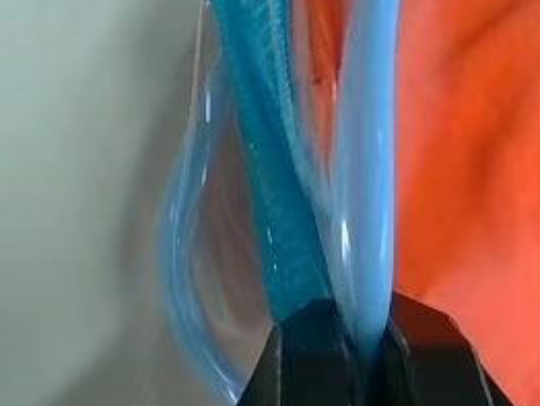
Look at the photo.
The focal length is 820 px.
**Question:** Any blue edging in view?
**Answer:** Yes.

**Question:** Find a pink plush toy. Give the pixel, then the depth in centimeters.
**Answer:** No pink plush toy in view.

